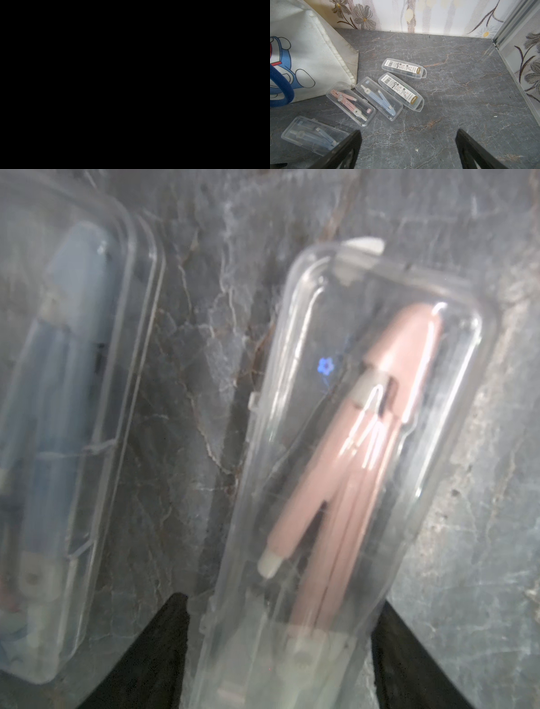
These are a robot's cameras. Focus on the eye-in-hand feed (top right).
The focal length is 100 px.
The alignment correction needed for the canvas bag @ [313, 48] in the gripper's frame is 0.196 m left and 0.058 m up.
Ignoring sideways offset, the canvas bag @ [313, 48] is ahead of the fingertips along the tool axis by 0.142 m.
